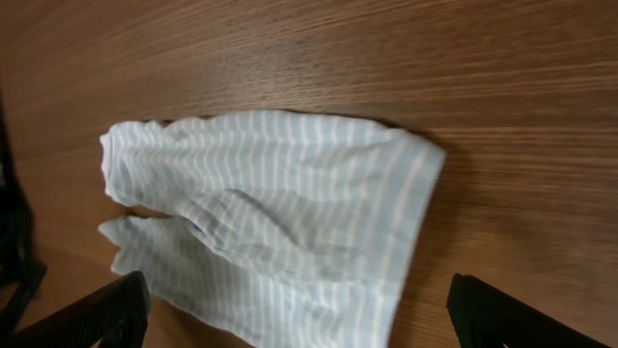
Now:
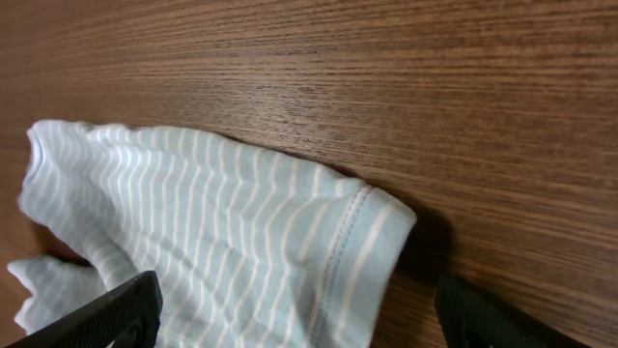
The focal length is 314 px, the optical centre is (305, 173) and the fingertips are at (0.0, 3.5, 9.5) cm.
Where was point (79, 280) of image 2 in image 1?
[161, 229]
